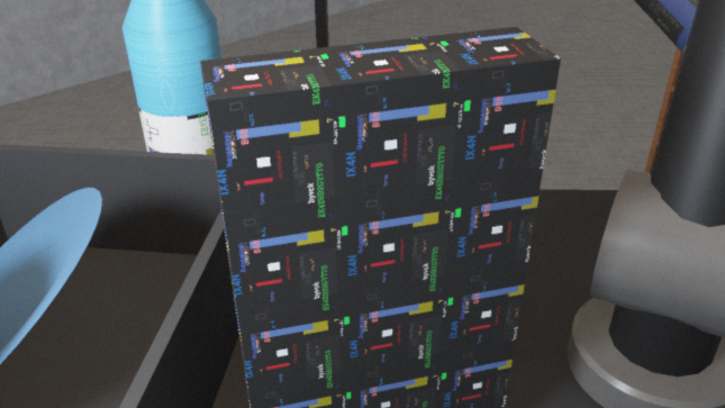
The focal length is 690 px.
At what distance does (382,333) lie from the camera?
440 mm

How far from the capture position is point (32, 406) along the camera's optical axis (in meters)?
0.551

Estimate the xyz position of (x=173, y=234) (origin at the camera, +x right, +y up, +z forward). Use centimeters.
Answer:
(-19.7, -3.2, 70.9)

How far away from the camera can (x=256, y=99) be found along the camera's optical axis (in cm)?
33.2

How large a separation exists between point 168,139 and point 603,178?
2.301 metres

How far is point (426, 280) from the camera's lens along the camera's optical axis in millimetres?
425

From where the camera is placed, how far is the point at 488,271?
435 mm

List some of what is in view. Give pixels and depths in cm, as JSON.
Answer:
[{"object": "box", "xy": [379, 237], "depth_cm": 39.7}]

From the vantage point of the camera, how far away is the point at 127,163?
2.188ft

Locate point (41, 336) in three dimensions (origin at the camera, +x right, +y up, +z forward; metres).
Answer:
(-0.295, -0.121, 0.618)

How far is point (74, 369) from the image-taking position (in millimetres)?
585

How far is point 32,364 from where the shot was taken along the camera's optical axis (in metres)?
0.589
